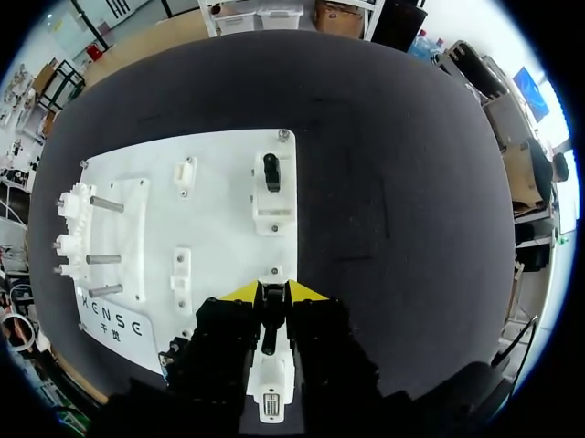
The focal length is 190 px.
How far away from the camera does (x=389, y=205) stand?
0.16 m

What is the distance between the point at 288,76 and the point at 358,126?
101 mm

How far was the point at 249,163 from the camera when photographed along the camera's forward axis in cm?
15.6

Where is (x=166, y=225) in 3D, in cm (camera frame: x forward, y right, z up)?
(14.7, -10.0, -1.1)

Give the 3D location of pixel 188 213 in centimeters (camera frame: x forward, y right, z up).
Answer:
(14.9, -7.8, 0.0)

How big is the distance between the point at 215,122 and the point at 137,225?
12.6 centimetres

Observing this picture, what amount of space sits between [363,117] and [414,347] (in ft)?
0.86

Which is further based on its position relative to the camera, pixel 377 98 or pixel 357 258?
pixel 377 98

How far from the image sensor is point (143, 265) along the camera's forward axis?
0.462 feet

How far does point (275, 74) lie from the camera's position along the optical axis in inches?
7.27

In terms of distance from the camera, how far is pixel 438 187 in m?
0.17

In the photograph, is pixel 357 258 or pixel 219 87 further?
pixel 219 87

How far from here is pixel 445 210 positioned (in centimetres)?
16.1

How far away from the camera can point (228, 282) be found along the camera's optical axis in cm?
14.1

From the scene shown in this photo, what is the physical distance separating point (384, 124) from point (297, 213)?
141mm

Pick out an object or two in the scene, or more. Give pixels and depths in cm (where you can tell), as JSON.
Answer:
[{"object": "white socket block", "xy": [271, 388]}, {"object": "black plug", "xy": [271, 171], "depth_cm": 10.6}, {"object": "small black connector", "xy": [271, 297]}]

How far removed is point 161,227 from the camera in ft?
0.48
